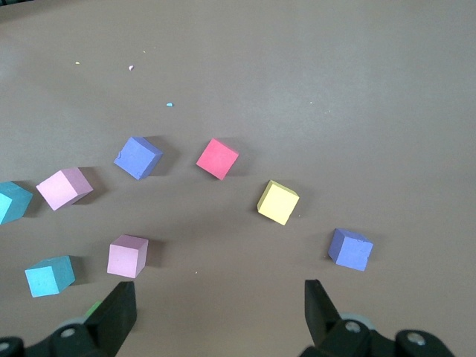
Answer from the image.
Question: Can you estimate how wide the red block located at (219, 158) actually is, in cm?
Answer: Approx. 5.6 centimetres.

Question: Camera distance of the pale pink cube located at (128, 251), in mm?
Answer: Approx. 576 millimetres.

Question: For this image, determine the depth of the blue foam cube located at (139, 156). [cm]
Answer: Approx. 55.1 centimetres.

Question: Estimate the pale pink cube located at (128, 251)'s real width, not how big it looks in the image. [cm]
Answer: Approx. 7.3 centimetres.

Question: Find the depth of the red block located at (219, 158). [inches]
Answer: Approx. 21.4 inches.

